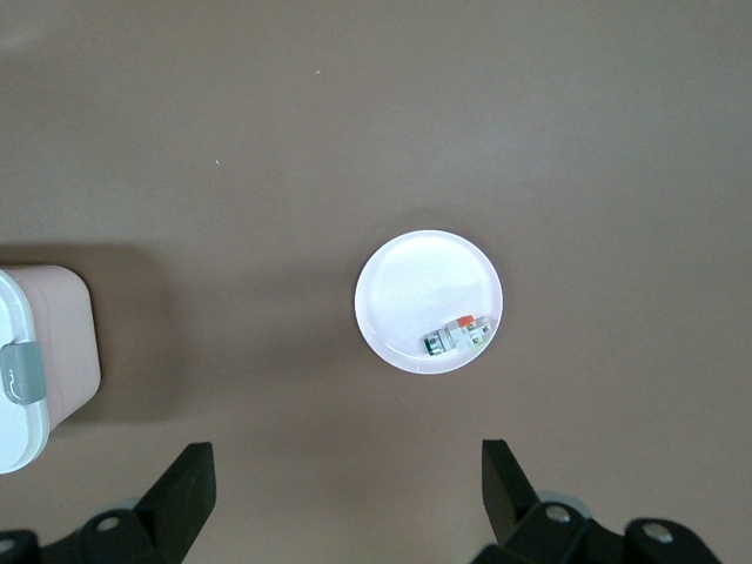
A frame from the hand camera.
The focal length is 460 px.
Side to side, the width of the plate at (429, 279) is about 185mm.
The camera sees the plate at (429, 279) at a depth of 579mm.
